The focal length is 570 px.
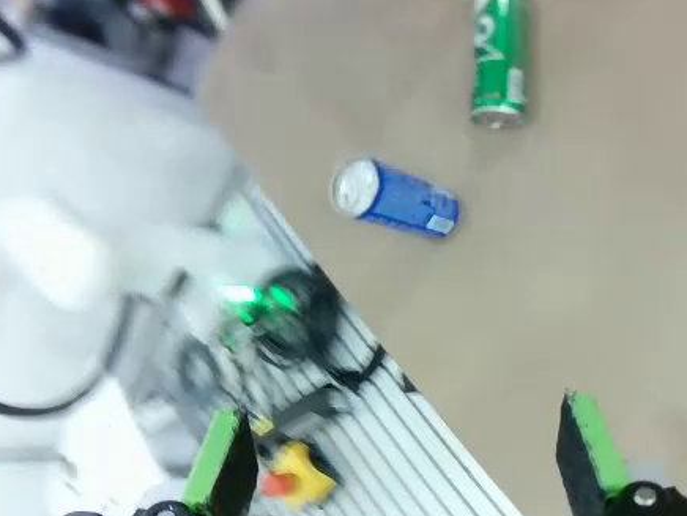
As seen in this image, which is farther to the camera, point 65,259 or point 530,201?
point 65,259

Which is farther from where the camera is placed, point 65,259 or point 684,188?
point 65,259

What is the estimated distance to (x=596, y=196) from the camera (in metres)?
0.446

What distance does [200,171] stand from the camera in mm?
1723

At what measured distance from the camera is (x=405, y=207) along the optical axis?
469 mm

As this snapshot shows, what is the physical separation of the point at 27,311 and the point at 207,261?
104.7 cm

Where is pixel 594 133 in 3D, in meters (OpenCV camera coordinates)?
(0.215, -0.107, 0.450)

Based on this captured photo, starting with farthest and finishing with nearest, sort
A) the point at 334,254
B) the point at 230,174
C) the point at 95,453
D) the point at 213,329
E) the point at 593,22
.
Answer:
the point at 230,174 → the point at 95,453 → the point at 213,329 → the point at 334,254 → the point at 593,22

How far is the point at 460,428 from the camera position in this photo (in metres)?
0.507

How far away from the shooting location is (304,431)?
74.6cm

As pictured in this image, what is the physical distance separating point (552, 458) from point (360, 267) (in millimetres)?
277

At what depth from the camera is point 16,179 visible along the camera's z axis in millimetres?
1304

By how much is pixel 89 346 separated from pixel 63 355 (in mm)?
92

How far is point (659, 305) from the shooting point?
404 mm

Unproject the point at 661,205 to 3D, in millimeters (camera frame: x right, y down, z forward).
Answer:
(254, -41, 410)

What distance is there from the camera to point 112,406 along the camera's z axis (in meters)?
0.963

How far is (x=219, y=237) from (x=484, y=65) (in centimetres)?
48.8

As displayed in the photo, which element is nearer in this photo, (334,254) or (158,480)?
(334,254)

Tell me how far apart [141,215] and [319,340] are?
100.9 centimetres

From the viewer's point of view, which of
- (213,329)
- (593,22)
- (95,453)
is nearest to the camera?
(593,22)

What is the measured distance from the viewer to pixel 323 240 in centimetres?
64.1

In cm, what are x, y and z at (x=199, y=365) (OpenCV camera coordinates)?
(-24.2, 17.8, 92.6)

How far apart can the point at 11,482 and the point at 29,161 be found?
91.4 centimetres
